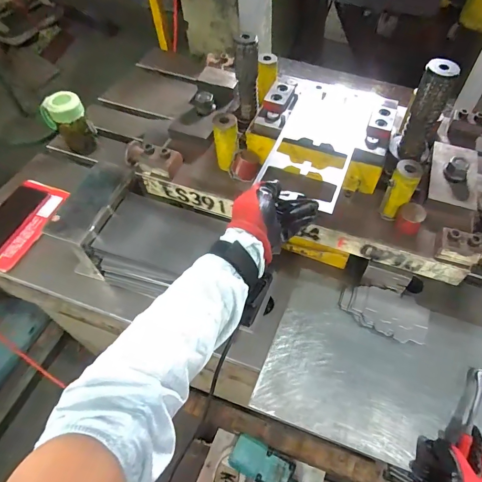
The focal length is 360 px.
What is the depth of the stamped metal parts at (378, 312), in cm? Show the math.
Edges: (340, 293), (428, 330)
Real size: about 16.6 cm
Size in the image = sqrt((428 - 340)^2 + (330 - 293)^2) = 95 px
Depth = focal length * real size / size in the image = 360 * 16.6 / 95 = 62.9 cm
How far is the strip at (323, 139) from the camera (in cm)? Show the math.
Edges: (370, 108), (320, 211)
Real size: about 18.2 cm
Size in the image = sqrt((370 - 320)^2 + (211 - 108)^2) = 114 px
Depth = focal length * real size / size in the image = 360 * 18.2 / 114 = 57.5 cm
